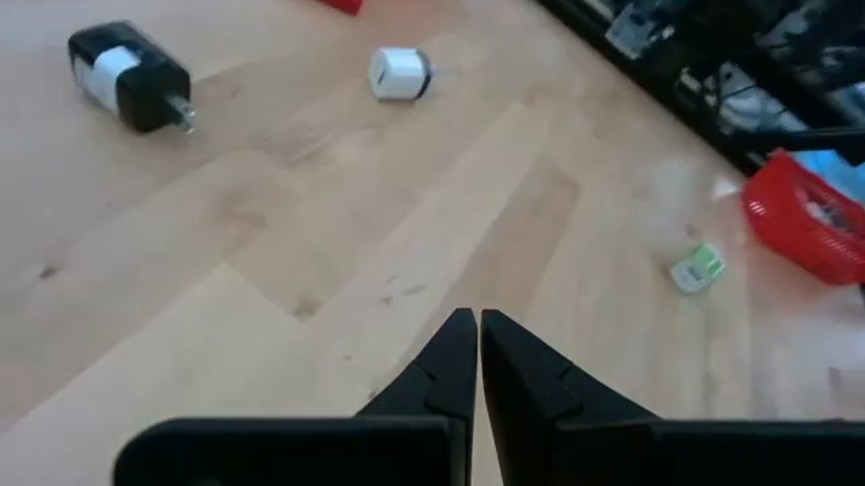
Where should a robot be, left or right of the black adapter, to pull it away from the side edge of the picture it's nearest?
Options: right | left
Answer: right
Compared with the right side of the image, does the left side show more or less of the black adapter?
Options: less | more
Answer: more
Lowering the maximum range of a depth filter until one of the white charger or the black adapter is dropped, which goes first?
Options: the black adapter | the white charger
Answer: the white charger
